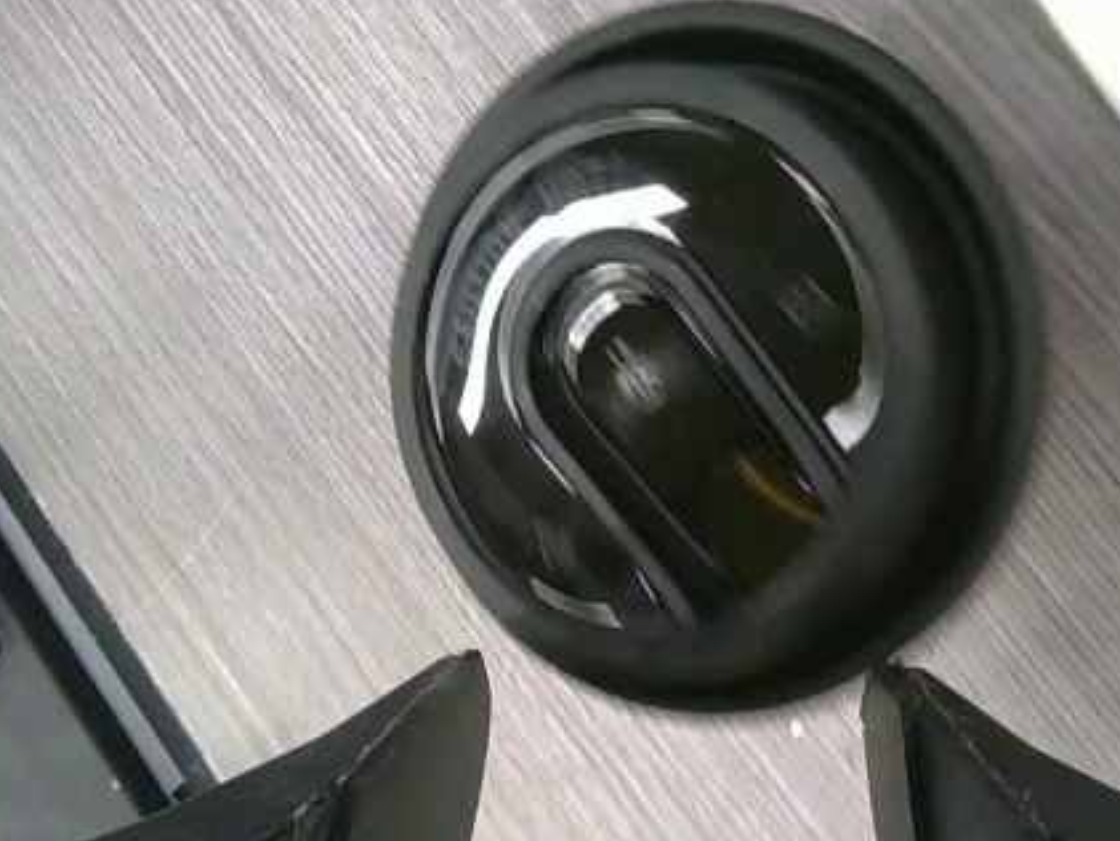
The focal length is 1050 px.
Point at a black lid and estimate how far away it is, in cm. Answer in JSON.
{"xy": [711, 334], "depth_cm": 12.2}
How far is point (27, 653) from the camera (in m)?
0.345
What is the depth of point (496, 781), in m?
0.274
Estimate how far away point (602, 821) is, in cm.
26.2
